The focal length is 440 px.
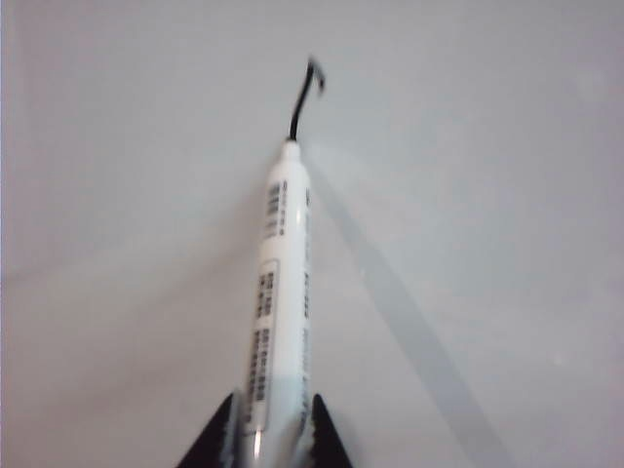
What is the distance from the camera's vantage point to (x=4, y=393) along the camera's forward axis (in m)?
0.316

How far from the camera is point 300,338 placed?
0.114 metres

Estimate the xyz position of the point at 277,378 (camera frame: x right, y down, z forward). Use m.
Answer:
(-0.009, 0.033, 0.100)

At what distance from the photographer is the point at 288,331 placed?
0.113m

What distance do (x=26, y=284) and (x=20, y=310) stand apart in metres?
0.020

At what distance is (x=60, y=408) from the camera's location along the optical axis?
0.944 feet

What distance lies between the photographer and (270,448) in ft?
0.279

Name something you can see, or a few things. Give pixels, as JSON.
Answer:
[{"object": "short black stroke", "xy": [304, 97]}, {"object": "marker pen", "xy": [280, 312]}]

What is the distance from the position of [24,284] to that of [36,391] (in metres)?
0.078

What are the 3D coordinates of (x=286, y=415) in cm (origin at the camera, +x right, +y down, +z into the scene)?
(-0.7, 3.8, 9.3)

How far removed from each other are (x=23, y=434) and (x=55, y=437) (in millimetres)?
39

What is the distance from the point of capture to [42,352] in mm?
279

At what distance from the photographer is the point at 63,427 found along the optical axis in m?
0.294

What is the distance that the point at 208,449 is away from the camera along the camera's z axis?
0.262 ft

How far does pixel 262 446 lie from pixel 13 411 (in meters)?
0.325
